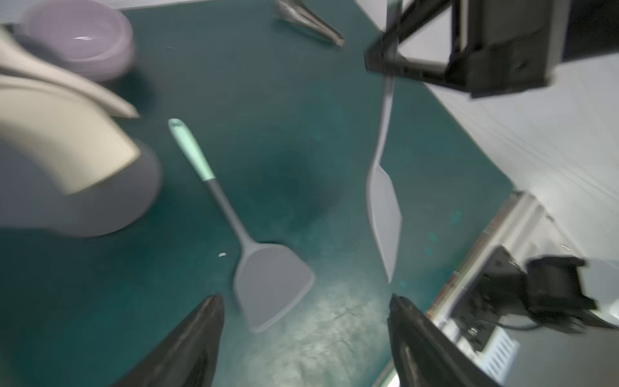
> You're trying to reach the mint-green handle at pixel (x=181, y=133). Move left or right?
Left
> Vertical offset of the mint-green handle at pixel (x=181, y=133) w.r.t. gripper axis, end-effector frame.
0.5 centimeters up
> what's the side-to-side gap from the fingers to the grey handle at pixel (x=246, y=241)
8.5 centimeters left
